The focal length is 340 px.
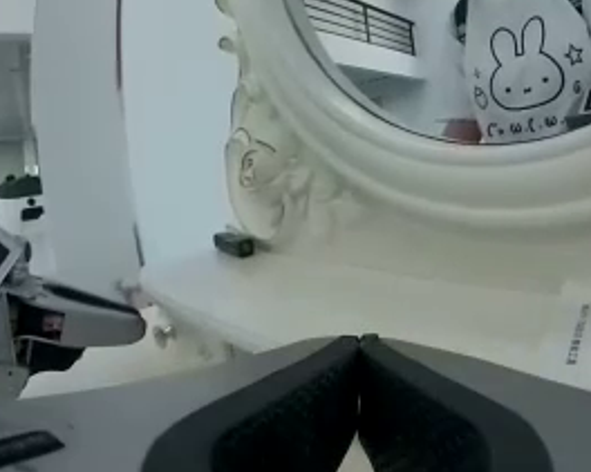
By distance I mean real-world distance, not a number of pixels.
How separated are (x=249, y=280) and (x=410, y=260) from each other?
0.501 ft

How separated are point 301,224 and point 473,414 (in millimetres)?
278

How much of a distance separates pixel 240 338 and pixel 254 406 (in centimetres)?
14.5

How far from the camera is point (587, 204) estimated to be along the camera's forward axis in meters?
0.132

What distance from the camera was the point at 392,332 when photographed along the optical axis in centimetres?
18.8

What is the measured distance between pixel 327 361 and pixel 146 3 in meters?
0.886

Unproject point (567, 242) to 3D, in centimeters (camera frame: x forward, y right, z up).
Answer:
(15.4, 15.1, -1.0)

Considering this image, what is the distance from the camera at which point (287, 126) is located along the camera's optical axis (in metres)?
0.313

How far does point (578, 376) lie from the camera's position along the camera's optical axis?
0.104 m

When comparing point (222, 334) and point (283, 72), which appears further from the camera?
point (283, 72)

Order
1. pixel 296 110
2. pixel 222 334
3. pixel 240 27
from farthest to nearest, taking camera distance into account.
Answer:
pixel 240 27 → pixel 296 110 → pixel 222 334

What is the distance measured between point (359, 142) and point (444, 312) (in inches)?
5.21

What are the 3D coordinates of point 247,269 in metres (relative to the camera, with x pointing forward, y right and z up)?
(0.358, -0.050, -0.035)

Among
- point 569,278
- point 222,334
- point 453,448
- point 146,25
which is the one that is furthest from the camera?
point 146,25

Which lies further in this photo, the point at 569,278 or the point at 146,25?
the point at 146,25

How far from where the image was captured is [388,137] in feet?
0.732

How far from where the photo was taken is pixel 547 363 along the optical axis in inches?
4.72

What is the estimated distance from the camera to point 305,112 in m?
0.275

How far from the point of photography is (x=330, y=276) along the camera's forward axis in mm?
302

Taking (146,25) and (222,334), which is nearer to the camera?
(222,334)

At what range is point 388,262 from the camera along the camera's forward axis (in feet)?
0.875

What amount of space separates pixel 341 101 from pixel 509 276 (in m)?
0.183

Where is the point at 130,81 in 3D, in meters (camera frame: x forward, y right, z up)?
(0.833, -0.461, 0.395)
